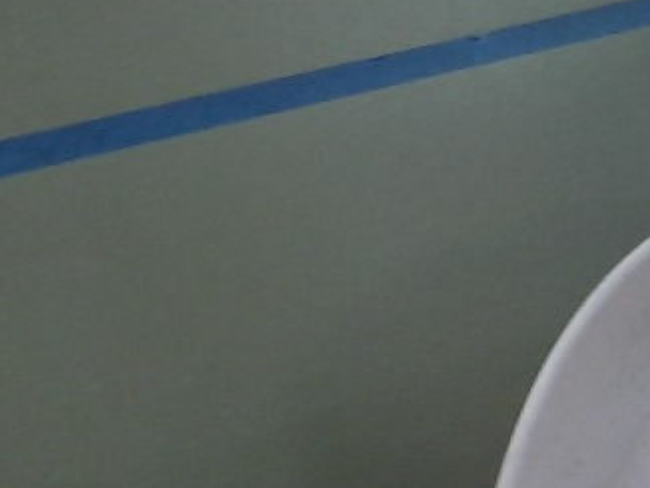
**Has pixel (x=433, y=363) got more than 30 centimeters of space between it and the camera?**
nope

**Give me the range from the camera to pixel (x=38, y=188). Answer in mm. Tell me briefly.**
Relative to the camera, pixel (x=38, y=188) sits at a depth of 219 millimeters.

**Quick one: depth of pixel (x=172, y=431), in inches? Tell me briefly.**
Measured from the camera, pixel (x=172, y=431) is 7.8 inches away.

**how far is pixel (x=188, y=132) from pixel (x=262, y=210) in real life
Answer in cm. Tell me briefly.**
The 3D distance between pixel (x=262, y=210) and pixel (x=188, y=132) comes to 2.7 centimeters.

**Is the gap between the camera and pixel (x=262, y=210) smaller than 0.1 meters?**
nope

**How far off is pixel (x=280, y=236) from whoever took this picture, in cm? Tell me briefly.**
From the lens, pixel (x=280, y=236) is about 21.9 centimeters away.

